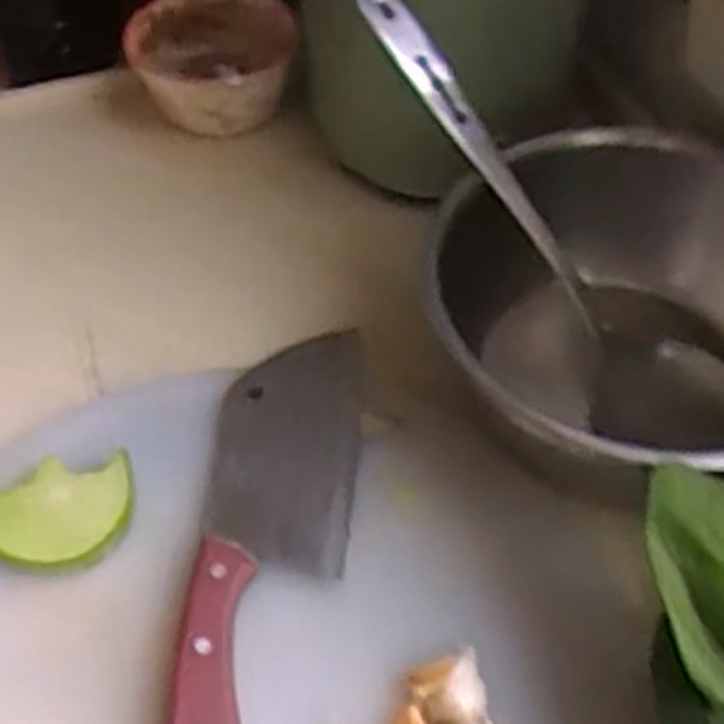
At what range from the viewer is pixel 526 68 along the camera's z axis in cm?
68.6

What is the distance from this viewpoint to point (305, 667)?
0.492 meters

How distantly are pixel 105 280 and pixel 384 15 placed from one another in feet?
0.813

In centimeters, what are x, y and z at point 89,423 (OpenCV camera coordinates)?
(-15.3, 3.5, 57.3)

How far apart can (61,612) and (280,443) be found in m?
0.146

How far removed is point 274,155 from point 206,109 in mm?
57

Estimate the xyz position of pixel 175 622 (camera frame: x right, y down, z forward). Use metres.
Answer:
(-0.090, 0.126, 0.499)

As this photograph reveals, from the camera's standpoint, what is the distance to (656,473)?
1.504ft

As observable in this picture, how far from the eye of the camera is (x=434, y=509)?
1.814 ft

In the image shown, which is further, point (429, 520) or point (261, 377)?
point (261, 377)

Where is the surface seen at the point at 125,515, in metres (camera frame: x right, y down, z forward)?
(-0.122, 0.079, 0.529)

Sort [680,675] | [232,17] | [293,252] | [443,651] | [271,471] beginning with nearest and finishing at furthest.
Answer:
[680,675], [443,651], [271,471], [293,252], [232,17]

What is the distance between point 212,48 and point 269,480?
0.355 m

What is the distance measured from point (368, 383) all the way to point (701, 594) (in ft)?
0.757

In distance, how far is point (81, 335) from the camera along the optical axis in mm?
639

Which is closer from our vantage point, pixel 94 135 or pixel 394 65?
pixel 394 65

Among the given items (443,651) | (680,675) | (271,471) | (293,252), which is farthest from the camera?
(293,252)

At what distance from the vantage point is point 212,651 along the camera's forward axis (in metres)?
0.479

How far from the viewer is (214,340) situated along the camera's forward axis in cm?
62.3

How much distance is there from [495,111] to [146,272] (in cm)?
26.3

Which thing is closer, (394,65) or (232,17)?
(394,65)

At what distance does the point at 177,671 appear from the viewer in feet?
1.575

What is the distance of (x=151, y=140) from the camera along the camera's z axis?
751mm
